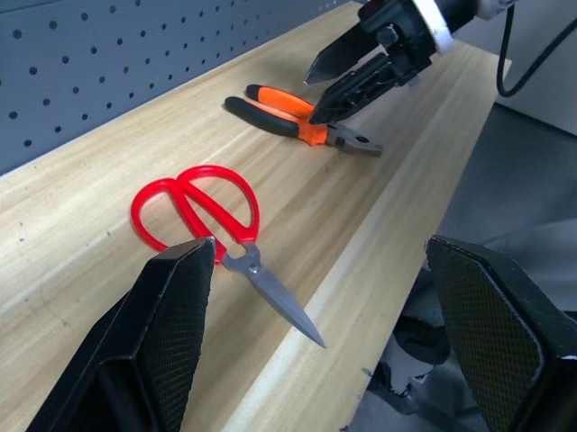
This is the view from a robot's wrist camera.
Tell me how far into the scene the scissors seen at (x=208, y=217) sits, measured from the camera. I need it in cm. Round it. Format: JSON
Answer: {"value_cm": 26}
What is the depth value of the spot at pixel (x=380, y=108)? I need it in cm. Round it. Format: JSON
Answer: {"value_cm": 40}
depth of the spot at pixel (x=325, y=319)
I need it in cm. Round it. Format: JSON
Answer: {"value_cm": 22}
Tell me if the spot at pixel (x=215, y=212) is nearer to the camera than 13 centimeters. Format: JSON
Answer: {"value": false}
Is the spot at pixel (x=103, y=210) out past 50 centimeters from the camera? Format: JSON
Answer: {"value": false}
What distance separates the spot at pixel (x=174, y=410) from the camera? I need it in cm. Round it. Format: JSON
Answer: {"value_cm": 7}
